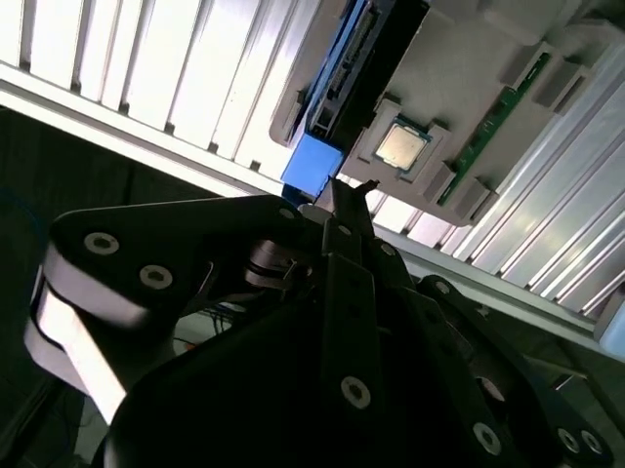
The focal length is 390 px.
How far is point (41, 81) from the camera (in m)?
0.31
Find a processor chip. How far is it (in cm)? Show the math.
Position in the image: (402, 145)
Opposite edges: (390, 165), (413, 129)
Size in pixels = √((413 - 390)² + (165 - 129)²) = 43 px
Real size ≈ 3.4 cm
Depth = focal length × real size / size in pixels = 390 × 3.4 / 43 = 30.8 cm
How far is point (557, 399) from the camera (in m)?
0.09
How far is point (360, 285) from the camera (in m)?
0.09
